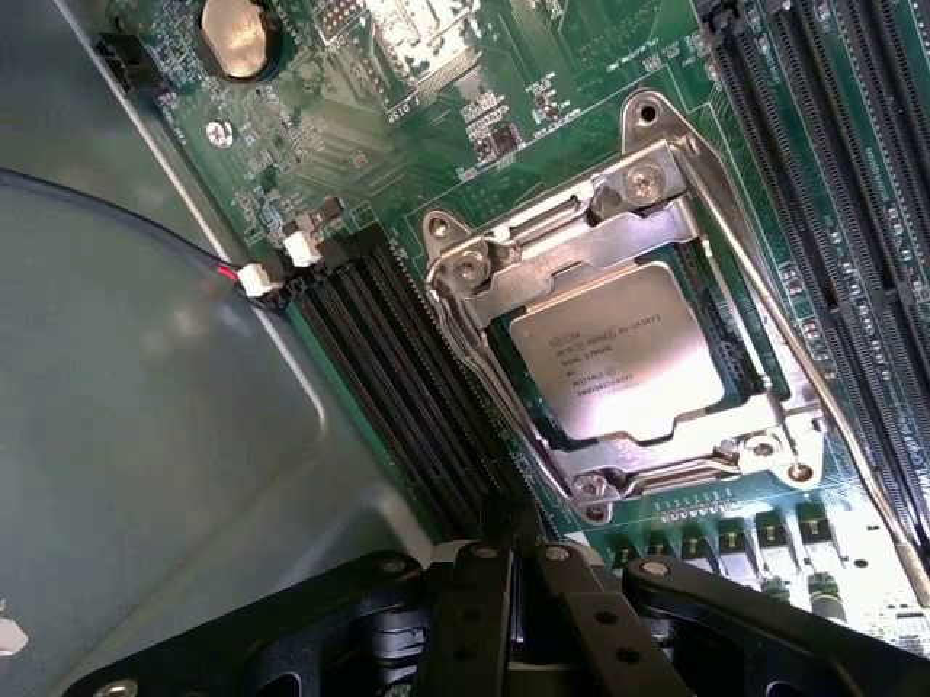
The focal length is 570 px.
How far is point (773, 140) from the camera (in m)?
0.113
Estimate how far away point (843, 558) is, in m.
0.150
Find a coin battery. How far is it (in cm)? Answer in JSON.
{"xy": [237, 37], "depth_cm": 14.3}
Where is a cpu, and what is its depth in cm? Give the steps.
Location: (618, 353)
Opposite edges: (543, 397), (699, 325)
Size in pixels = sqrt((699 - 543)^2 + (397 - 325)^2) = 172 px
Physical size: about 4.3 cm
Distance from the camera = focal length * physical size / size in pixels = 570 * 4.3 / 172 = 14.2 cm
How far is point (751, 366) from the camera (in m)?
0.132
